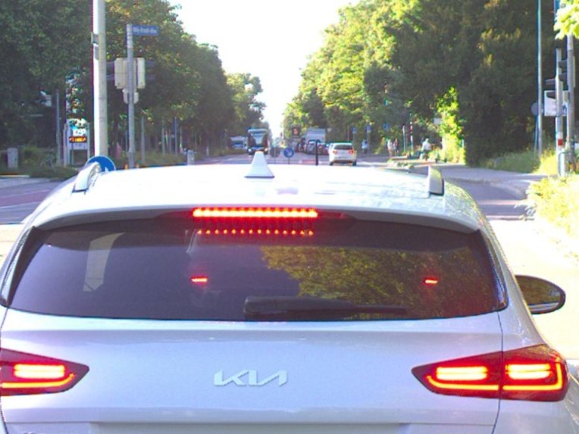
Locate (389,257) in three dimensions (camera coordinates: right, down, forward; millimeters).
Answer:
(252, 101, 6535)

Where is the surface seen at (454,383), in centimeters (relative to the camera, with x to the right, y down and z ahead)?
(39, 39, 618)

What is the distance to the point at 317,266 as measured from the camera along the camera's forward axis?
21.3ft

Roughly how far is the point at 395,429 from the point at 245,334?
1.38 ft

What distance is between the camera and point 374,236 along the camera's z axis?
6.63 meters

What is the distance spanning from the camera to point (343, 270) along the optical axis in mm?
6238

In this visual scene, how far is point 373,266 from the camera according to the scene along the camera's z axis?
646 centimetres

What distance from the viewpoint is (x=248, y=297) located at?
6238mm

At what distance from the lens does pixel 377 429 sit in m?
6.09

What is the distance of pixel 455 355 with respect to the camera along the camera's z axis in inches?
244

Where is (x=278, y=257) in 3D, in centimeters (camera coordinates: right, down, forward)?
(-3, 10, 652)

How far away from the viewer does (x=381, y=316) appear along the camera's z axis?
6.20 metres

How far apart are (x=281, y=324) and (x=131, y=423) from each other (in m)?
0.42

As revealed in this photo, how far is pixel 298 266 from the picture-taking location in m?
6.41
